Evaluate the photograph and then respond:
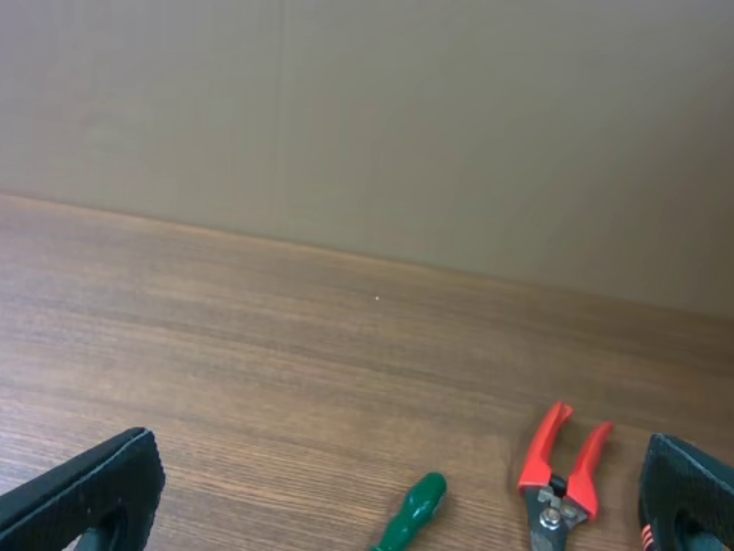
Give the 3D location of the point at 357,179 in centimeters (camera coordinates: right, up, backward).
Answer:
(-1.1, 11.7, -60.8)

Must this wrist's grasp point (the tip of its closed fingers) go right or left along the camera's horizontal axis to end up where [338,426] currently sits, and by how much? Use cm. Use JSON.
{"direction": "left", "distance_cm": 2.6}

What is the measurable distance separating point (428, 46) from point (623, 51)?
20.4cm

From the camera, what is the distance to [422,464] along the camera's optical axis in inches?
13.43

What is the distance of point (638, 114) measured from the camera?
0.521 metres

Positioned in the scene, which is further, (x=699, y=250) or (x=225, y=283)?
(x=699, y=250)

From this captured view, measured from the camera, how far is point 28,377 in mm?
379

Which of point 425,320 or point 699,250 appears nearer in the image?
point 425,320

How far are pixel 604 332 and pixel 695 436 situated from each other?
15.7 cm

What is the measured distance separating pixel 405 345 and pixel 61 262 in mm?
371

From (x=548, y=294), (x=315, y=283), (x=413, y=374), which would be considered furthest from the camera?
(x=548, y=294)

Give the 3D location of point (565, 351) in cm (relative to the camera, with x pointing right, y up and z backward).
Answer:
(20.2, -7.7, -49.2)

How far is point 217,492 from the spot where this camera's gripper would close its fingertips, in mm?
252

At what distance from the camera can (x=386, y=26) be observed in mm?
528

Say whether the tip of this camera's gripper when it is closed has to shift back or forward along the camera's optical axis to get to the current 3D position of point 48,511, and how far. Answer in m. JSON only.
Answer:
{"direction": "back", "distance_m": 0.026}

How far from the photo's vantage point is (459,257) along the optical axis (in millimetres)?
631

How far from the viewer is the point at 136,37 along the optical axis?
1.898ft

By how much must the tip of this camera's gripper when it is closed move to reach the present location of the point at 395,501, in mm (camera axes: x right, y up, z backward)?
(12, -108, -217)

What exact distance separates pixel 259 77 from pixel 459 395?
0.417 meters

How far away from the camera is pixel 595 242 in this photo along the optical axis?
0.591 m

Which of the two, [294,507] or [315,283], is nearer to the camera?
[294,507]

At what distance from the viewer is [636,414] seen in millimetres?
413

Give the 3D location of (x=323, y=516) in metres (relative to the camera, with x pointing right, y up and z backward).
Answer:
(-0.025, -0.144, -0.297)

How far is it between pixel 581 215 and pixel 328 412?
39.3 centimetres

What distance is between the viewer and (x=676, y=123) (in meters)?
0.518

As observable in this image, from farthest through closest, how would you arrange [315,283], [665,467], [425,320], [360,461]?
1. [315,283]
2. [425,320]
3. [360,461]
4. [665,467]

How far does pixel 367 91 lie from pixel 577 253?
320 mm
